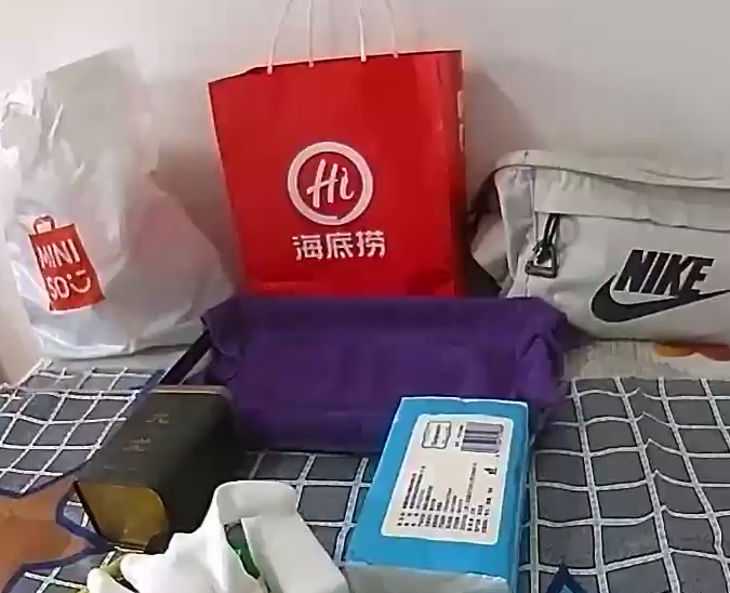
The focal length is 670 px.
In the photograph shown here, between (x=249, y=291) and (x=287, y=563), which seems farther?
(x=249, y=291)

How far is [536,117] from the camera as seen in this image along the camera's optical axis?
0.70 metres

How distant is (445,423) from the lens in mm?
428

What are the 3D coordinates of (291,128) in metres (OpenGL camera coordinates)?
(-0.074, 0.165, -0.635)

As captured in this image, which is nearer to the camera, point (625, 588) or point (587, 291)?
point (625, 588)

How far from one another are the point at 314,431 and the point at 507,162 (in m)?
0.32

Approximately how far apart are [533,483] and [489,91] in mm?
441

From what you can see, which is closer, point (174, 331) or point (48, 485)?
point (48, 485)

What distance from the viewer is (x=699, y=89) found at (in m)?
0.65

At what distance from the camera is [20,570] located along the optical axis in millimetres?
422

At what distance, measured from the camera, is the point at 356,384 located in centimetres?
59.0

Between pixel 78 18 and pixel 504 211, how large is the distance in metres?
0.58

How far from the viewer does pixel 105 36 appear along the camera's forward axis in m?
0.75

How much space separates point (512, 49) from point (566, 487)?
0.47 meters

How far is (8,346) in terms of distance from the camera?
0.97 m

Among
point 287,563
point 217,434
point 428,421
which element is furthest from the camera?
point 217,434

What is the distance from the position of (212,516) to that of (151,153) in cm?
44.1

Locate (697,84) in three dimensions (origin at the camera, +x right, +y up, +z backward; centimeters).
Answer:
(34.7, 25.1, -64.5)

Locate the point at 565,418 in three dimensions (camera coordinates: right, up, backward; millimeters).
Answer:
(161, -96, -512)

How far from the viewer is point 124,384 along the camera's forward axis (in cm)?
65.5

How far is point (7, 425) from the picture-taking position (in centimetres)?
61.3

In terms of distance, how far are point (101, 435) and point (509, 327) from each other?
15.57 inches

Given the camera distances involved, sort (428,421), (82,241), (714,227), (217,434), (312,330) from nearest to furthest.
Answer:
(428,421) < (217,434) < (714,227) < (82,241) < (312,330)
